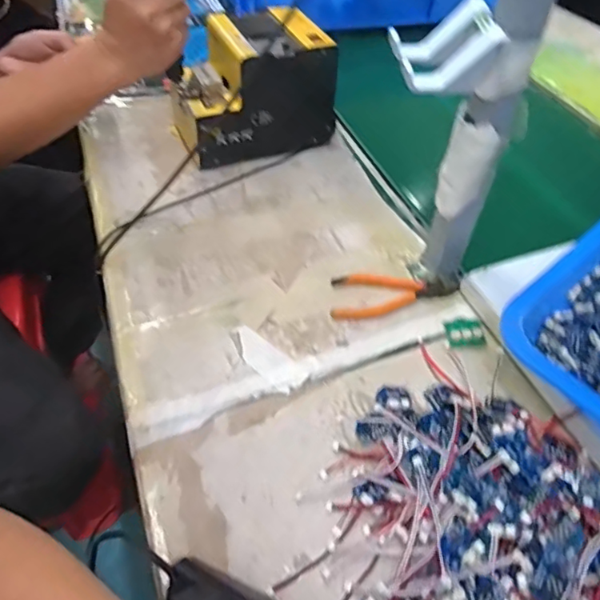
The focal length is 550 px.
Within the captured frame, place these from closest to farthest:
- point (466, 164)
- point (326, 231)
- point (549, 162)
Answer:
point (466, 164) → point (326, 231) → point (549, 162)

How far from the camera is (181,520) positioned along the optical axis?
405 mm

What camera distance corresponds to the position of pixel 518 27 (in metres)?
0.370

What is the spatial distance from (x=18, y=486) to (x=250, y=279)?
0.375 metres

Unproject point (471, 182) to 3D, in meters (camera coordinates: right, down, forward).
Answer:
(0.155, -0.107, 0.476)

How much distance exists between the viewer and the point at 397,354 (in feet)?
1.681

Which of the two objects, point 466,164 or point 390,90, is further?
point 390,90

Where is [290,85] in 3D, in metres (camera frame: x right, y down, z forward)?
(-0.012, -0.263, 0.637)

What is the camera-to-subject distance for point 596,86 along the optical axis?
3.059 ft

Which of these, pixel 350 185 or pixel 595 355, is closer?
pixel 595 355

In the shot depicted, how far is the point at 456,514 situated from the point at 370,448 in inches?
3.08

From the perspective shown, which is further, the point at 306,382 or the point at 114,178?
the point at 114,178

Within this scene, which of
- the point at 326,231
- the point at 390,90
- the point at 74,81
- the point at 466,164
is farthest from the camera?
the point at 390,90

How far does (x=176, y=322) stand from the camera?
52.6cm

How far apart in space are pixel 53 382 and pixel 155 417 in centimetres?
30.5

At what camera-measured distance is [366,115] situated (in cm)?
118.4

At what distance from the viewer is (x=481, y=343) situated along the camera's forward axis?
52.1cm

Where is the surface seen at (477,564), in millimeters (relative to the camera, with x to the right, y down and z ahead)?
(114, 164, 375)

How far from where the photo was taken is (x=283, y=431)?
0.459 metres

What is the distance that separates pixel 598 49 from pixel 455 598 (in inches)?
42.54

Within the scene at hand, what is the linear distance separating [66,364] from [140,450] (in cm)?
71.3

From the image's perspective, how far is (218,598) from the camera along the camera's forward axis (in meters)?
0.315

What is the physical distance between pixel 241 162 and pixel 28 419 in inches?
15.46
